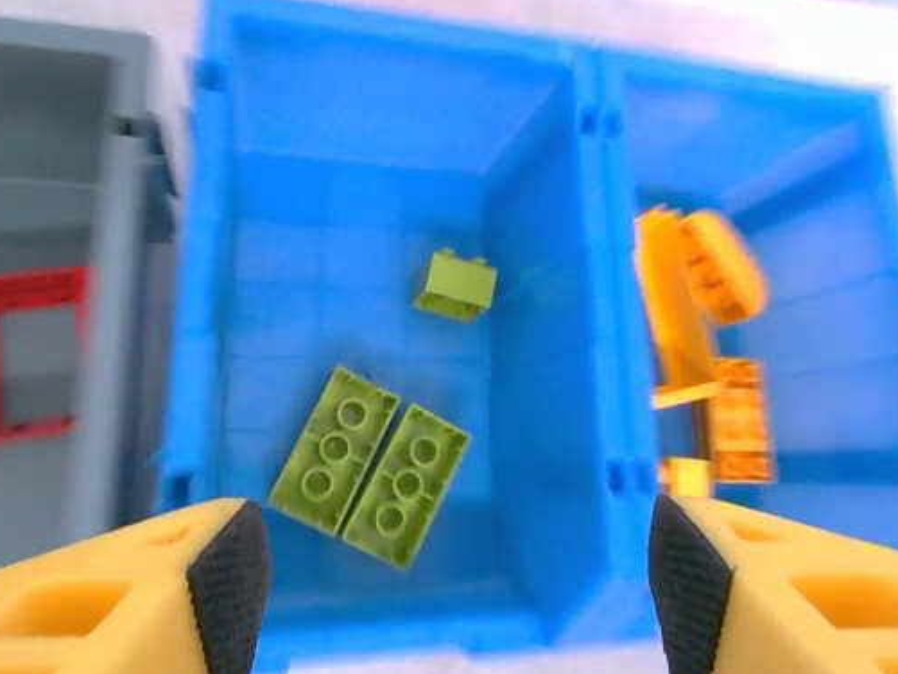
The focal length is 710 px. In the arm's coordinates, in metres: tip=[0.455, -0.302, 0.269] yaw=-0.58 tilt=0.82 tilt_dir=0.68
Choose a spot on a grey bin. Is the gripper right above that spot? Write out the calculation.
Grey bin: pixel (25, 155)
Going straight down, the gripper lands at: (290, 513)
Error right in the picture ≈ -0.120 m
Error up in the picture ≈ 0.143 m
Picture right, in the arm's axes = (cos(yaw), sin(yaw)) = (cos(-0.58), sin(-0.58)) = (0.836, -0.548)
Picture up, in the arm's axes = (-sin(yaw), cos(yaw)) = (0.548, 0.836)
Move = error right * picture right + error up * picture up = -0.120 * (0.836, -0.548) + 0.143 * (0.548, 0.836) = (-0.022, 0.185) m
New position = tip + move = (0.455, -0.302) + (-0.022, 0.185) = (0.433, -0.117) m
Length of the move = sqrt((-0.022)^2 + 0.185^2) = 0.186 m
Lined up (within 0.02 m)? 0.186 >= 0.02, so no
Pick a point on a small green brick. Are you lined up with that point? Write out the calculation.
Small green brick: pixel (404, 492)
Going straight down, the gripper lands at: (290, 513)
Error right in the picture ≈ 0.048 m
Error up in the picture ≈ 0.009 m
Picture right, in the arm's axes = (cos(yaw), sin(yaw)) = (cos(-0.58), sin(-0.58)) = (0.836, -0.548)
Picture up, in the arm's axes = (-sin(yaw), cos(yaw)) = (0.548, 0.836)
Move = error right * picture right + error up * picture up = 0.048 * (0.836, -0.548) + 0.009 * (0.548, 0.836) = (0.045, -0.019) m
New position = tip + move = (0.455, -0.302) + (0.045, -0.019) = (0.500, -0.321) m
Length of the move = sqrt(0.045^2 + (-0.019)^2) = 0.049 m
Lined up (within 0.02 m)? 0.049 >= 0.02, so no
